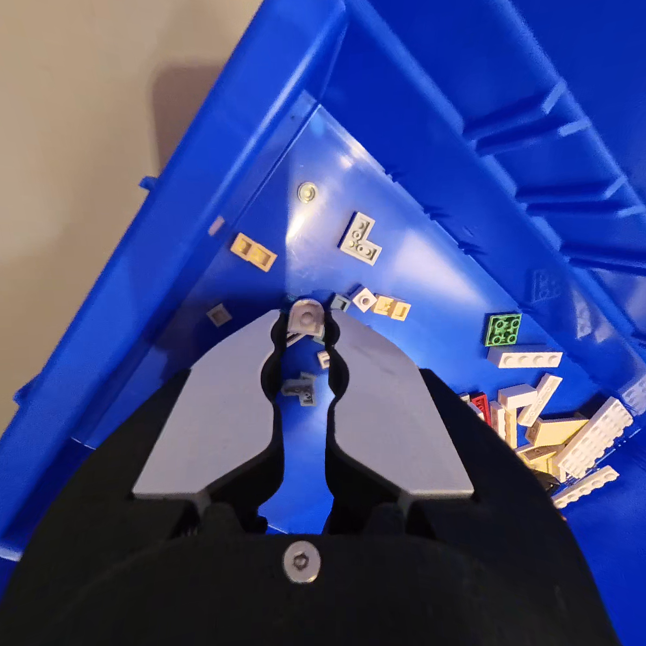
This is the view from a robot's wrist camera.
1. Is the point at (451, 253) at less than 300 millimetres from the camera?
A) No
B) Yes
B
2. Is the small grey rounded plate located at (305, 321) at less than 300 millimetres from the camera?
A) Yes
B) No
A
3. Is the point at (189, 517) at less than 30 millimetres from the camera?
A) No
B) Yes
A
4. Is the point at (471, 356) at less than 100 millimetres from the camera?
A) Yes
B) No
B
